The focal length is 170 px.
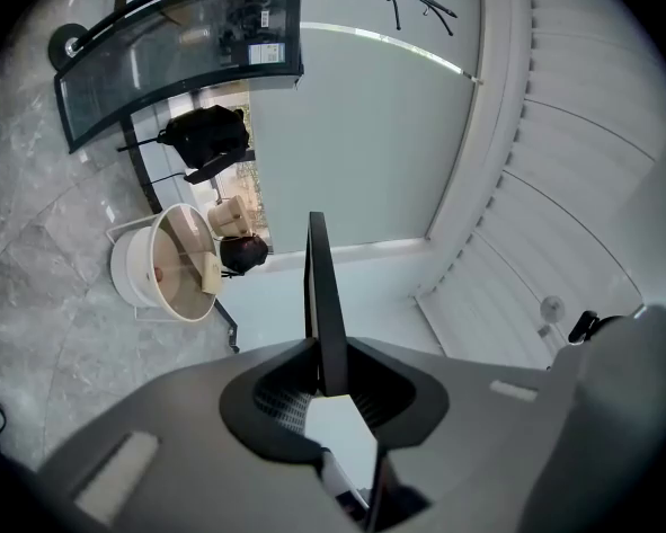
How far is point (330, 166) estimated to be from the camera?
111.5 cm

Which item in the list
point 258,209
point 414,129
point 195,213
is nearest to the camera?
point 195,213

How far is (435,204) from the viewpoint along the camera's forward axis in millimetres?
1610

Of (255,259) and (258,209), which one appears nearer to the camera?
(255,259)

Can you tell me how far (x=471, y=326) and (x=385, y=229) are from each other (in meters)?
1.618

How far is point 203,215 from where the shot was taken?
0.962m

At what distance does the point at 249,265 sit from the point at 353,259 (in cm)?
94.2

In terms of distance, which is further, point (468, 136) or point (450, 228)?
point (450, 228)

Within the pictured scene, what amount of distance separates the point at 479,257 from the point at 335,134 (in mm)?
1927

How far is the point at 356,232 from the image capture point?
1.645m

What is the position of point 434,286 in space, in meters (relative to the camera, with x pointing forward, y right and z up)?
(2.366, 1.541, -0.322)

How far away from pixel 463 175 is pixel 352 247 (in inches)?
53.63

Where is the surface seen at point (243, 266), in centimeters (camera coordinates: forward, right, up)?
(122.1, -68.2, -0.5)

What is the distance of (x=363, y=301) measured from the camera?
91.16 inches

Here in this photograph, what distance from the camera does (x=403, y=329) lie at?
2320 mm

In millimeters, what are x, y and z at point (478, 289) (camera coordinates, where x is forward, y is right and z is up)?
(1619, 1681, -282)

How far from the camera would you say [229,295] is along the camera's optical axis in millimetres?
1592

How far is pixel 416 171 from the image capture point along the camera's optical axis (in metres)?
1.286

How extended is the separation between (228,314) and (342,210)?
5.672 ft

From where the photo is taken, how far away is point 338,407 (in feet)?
5.716

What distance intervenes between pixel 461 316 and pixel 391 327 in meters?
0.969

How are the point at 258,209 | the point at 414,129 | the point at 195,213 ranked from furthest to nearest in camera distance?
the point at 258,209 > the point at 414,129 > the point at 195,213

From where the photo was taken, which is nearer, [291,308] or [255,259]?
[255,259]
